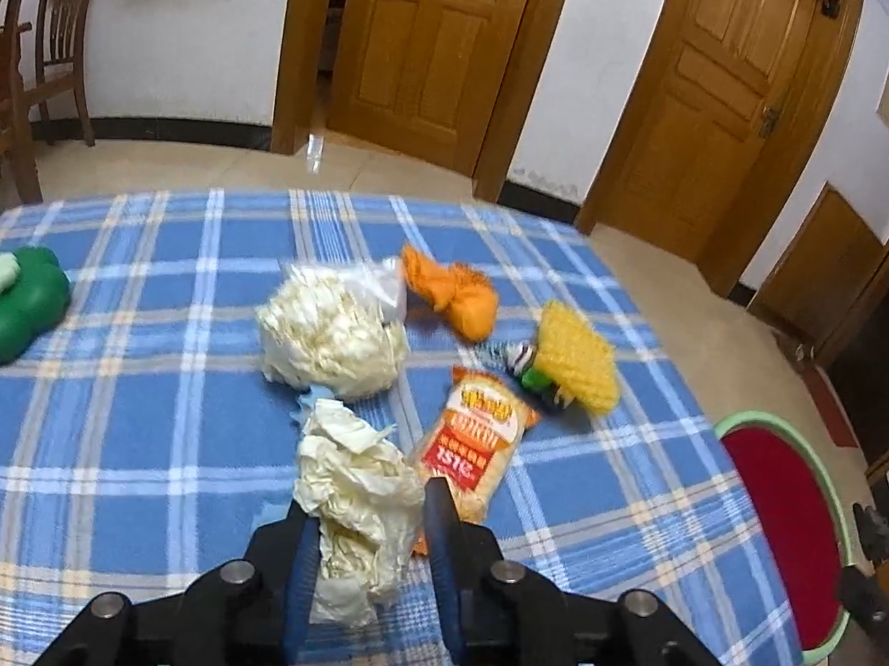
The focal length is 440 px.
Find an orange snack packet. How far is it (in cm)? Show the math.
Pixel: (475, 451)
Endpoints: (434, 424), (509, 464)
Apparent size = √((509 − 434)² + (464 − 424)²) = 85 px
Physical size ≈ 3.7 cm
Distance = focal length × physical size ÷ apparent size = 440 × 3.7 ÷ 85 = 19.2 cm
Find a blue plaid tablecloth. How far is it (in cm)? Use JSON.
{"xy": [98, 447], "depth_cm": 17.0}
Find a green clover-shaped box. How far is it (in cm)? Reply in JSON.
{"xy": [4, 313], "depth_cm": 17.8}
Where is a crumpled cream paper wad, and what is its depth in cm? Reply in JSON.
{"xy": [360, 504], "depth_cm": 10.6}
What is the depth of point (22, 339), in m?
0.186
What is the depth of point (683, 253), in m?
1.868
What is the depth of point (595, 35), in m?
1.092
